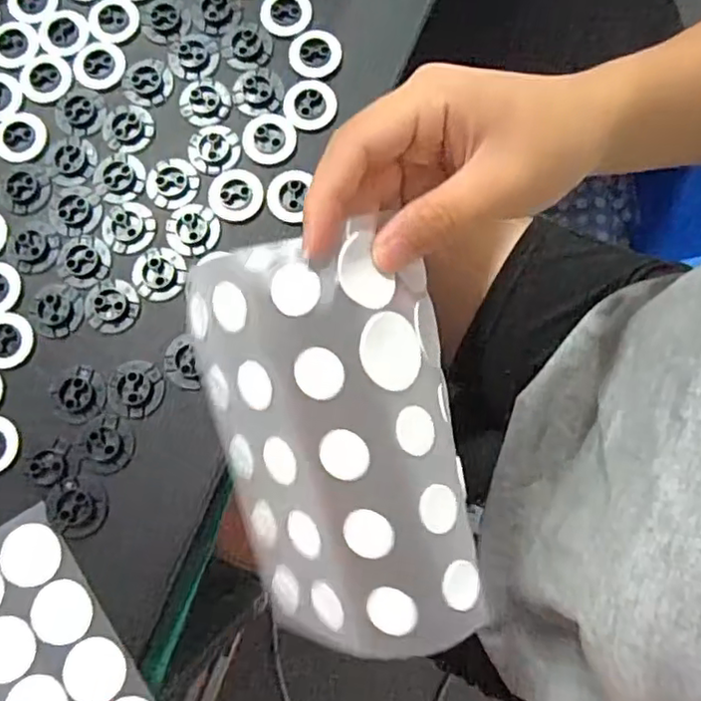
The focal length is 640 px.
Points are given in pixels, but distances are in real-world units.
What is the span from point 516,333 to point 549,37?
648mm

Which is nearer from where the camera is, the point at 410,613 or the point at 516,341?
the point at 410,613

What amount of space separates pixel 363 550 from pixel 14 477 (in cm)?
18.4

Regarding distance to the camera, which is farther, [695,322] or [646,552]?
[695,322]

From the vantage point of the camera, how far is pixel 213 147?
0.342m

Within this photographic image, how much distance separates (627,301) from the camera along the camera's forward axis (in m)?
0.403

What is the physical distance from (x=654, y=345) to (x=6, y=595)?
13.02 inches

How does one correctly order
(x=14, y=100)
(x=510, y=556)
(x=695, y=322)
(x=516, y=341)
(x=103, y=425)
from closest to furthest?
(x=695, y=322) < (x=103, y=425) < (x=14, y=100) < (x=510, y=556) < (x=516, y=341)

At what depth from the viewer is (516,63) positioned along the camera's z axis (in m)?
0.977

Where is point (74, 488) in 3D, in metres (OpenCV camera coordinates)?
(-0.132, 0.066, 0.306)

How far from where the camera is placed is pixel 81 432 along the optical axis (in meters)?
0.311

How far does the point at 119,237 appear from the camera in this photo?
13.10 inches

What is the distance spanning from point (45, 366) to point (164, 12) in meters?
0.208

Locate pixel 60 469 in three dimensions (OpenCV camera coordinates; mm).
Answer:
(-140, 57, 308)

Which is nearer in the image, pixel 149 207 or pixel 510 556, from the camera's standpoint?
pixel 149 207

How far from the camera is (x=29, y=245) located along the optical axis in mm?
333

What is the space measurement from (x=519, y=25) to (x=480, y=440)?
0.717 meters

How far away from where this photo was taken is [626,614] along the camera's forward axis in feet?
0.805

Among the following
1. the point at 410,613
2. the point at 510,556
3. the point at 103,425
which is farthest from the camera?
the point at 510,556

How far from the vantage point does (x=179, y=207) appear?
33.7cm

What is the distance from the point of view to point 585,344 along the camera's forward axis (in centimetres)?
42.7

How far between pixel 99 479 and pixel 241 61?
9.27 inches

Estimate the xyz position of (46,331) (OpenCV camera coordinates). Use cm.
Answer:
(-15.4, -1.0, 32.3)
